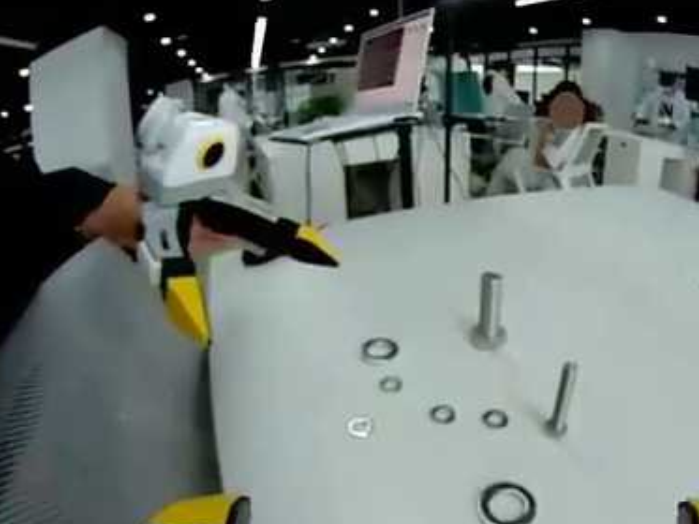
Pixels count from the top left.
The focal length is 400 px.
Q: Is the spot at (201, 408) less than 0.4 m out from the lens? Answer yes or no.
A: yes
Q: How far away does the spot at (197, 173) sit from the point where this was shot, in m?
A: 0.272 m
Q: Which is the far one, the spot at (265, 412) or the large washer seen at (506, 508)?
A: the spot at (265, 412)
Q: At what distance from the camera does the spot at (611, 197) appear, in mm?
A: 800 mm
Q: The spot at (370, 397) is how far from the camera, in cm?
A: 29.5 cm
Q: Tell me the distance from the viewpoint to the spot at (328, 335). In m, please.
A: 0.384 m
